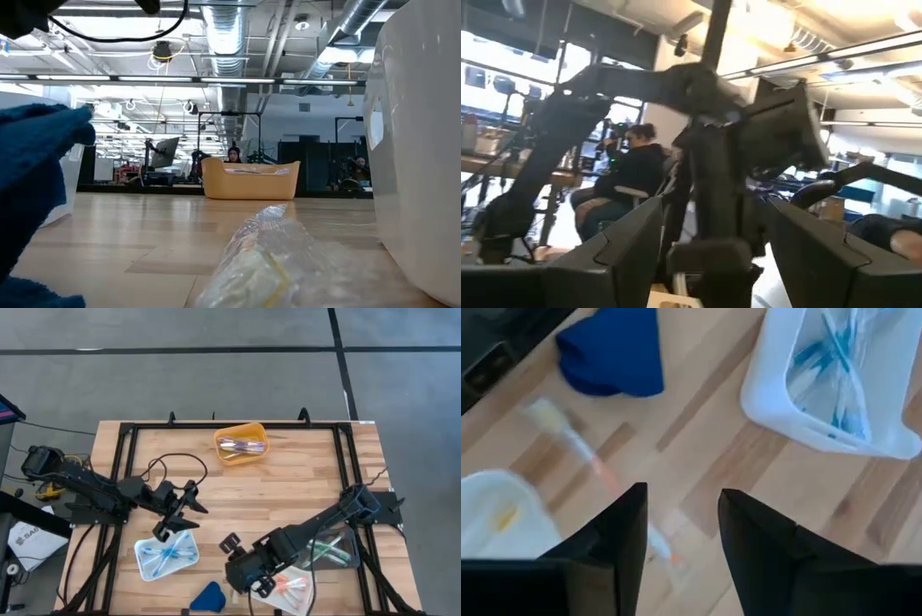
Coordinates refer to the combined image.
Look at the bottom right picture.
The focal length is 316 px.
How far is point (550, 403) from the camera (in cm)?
26.4
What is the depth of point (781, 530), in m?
0.071
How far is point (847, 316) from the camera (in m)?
0.297
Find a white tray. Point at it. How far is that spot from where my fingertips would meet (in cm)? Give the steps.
Where the fingertips would meet: pixel (685, 496), depth ≈ 10.9 cm
White tray: pixel (781, 412), depth ≈ 24.9 cm
Ahead = object depth - fingertip depth = 24.9 - 10.9 = 14.0 cm
Right of the fingertips ≈ 9.0 cm
Down from the fingertips ≈ -4.2 cm
Distance = √(ahead² + right² + down²) = √(14.0² + 9.0² + (-4.2)²) = 17.2 cm
